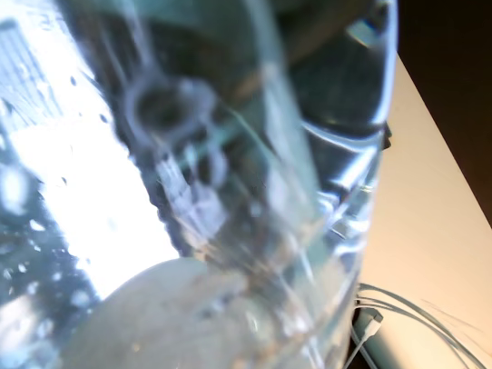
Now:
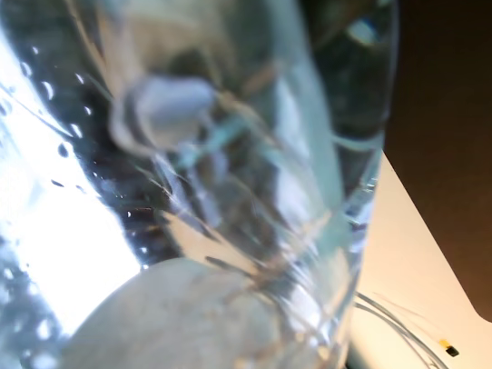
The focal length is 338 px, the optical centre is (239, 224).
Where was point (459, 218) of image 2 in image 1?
out of view
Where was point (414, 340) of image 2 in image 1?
[463, 351]
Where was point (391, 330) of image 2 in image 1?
[437, 339]
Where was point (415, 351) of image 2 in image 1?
[463, 362]
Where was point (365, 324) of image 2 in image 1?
[407, 330]
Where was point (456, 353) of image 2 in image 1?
out of view
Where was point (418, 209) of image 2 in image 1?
[483, 213]
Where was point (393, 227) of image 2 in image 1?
[452, 232]
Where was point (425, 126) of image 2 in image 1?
out of view
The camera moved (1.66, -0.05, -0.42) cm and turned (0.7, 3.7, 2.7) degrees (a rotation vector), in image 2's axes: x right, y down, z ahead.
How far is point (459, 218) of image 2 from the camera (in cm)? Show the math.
In image 1: out of view, so can't triangulate
Depth ≈ 19.1 cm
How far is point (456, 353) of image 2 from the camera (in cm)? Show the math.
In image 1: out of view, so can't triangulate
Depth ≈ 24.7 cm
